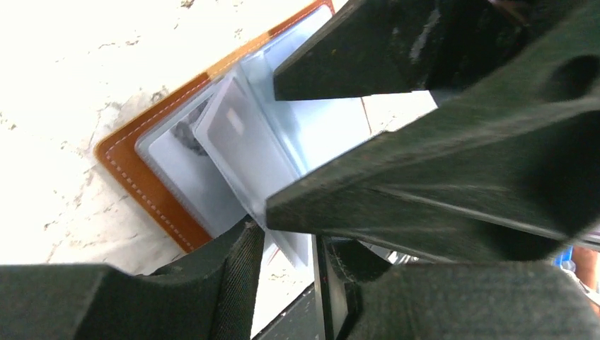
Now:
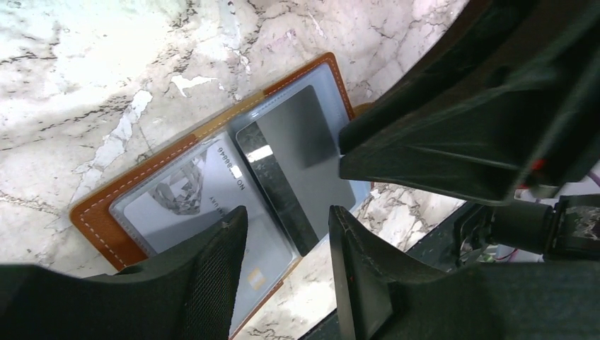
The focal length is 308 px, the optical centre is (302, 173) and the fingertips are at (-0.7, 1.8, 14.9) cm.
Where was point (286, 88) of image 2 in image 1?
[289, 29]
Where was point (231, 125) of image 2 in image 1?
[240, 64]
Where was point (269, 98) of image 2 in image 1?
[274, 39]
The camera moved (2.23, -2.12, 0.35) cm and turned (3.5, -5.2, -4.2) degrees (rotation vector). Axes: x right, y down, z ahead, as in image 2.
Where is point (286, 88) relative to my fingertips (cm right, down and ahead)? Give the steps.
Match in image 1: (289, 29)
Lens distortion: small
Without the rotation = (289, 29) rotated by (-3.5, 5.2, 4.2) degrees = (327, 52)
Disparity in x = 327 - 286 = 41 px
Pixels from centre = 327 - 302 = 25 px
Depth = (focal length · move right - pixels from centre · move ahead) / disparity = (308 · 2.23 - 25 · 0.35) / 41 = (686.84 - 8.75) / 41 = 678.09 / 41 = 16.5 cm
Right of the camera = (x - centre x) · depth / focal length = (286 - 302) · 16.5 / 308 = -0.9 cm
Down from the camera = (y - centre y) · depth / focal length = (88 - 173) · 16.5 / 308 = -4.6 cm
From the fingertips = (right, down, depth) - fingertips = (-0.9, -4.6, 16.5) - (-0.7, 1.8, 14.9) = (-0.2, -6.4, 1.6) cm
Is that point where the fingertips would close? no
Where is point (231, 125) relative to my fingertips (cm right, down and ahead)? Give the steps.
Match in image 1: (240, 64)
Lens distortion: small
Without the rotation = (240, 64) rotated by (-3.5, 5.2, 4.2) degrees = (277, 83)
Disparity in x = 277 - 231 = 46 px
Pixels from centre = 277 - 302 = -25 px
Depth = (focal length · move right - pixels from centre · move ahead) / disparity = (308 · 2.23 - (-25) · 0.35) / 46 = (686.84 - (-8.75)) / 46 = 695.59 / 46 = 15.1 cm
Right of the camera = (x - centre x) · depth / focal length = (231 - 302) · 15.1 / 308 = -3.5 cm
Down from the camera = (y - centre y) · depth / focal length = (125 - 173) · 15.1 / 308 = -2.4 cm
From the fingertips = (right, down, depth) - fingertips = (-3.5, -2.4, 15.1) - (-0.7, 1.8, 14.9) = (-2.8, -4.2, 0.2) cm
Is that point where the fingertips would close? no
